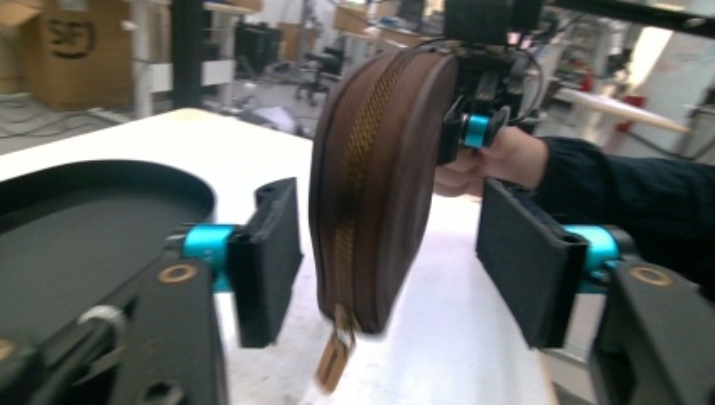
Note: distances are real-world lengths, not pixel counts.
[request] Distance, the spot at pixel column 385, row 205 to the spot at pixel column 21, row 44?
[reply] ~2.84 meters
[request] If you measured straight from the spot at pixel column 80, row 97 to the spot at pixel column 375, row 172 with a ruler, what would you get?
[reply] roughly 2.72 meters
[request] How big is the depth gap between the spot at pixel column 80, row 97 and the spot at pixel column 461, row 135?
[reply] Close to 1.97 meters.
[request] what depth is the spot at pixel column 385, row 205 at
[reply] Depth: 0.09 meters.
[request] Where along the depth axis is the spot at pixel column 375, row 172, counting from the camera?
[reply] It's 0.09 meters away.
